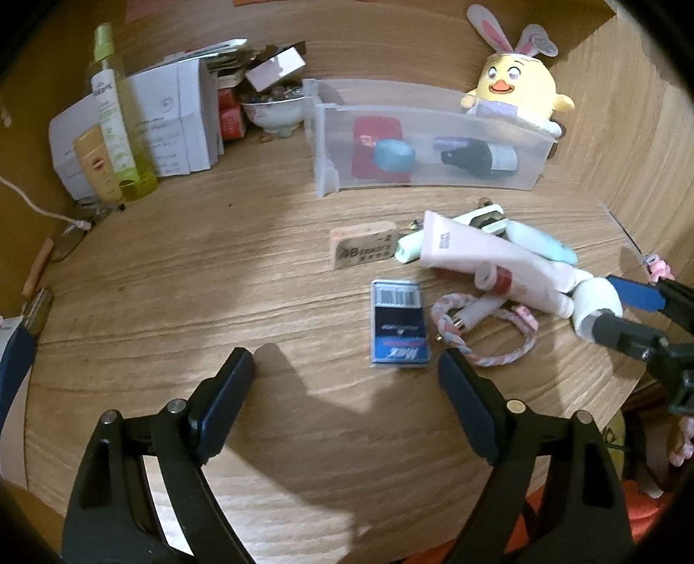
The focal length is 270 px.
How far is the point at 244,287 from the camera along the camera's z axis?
0.15m

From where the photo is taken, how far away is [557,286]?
134 millimetres

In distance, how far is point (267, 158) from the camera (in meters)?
0.26

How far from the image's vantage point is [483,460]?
0.291 ft

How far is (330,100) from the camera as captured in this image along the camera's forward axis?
10.81 inches

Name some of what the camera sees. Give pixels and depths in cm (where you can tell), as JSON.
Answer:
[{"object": "clear plastic bin", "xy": [321, 143]}, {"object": "bowl", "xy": [276, 111], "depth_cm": 27.1}, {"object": "eraser", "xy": [362, 250], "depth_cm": 15.4}, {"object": "braided hair tie", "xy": [490, 334]}, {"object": "white tape roll", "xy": [594, 304]}, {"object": "pink tube", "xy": [477, 256], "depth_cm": 13.7}]

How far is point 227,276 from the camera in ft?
0.51

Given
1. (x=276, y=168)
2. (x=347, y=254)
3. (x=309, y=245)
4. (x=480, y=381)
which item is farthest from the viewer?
(x=276, y=168)

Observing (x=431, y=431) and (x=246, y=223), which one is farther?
(x=246, y=223)

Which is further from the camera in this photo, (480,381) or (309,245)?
(309,245)

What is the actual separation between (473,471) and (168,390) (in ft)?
0.49

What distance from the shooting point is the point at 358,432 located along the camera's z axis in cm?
10.1

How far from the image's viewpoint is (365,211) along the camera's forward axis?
0.657 ft

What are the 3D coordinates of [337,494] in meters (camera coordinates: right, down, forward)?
(-0.004, 0.086, 0.082)

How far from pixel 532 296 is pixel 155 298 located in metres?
0.23

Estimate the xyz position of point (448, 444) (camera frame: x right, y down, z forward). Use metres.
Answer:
(0.045, 0.072, 0.096)

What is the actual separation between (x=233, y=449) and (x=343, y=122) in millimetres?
204

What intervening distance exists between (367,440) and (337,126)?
19.0cm
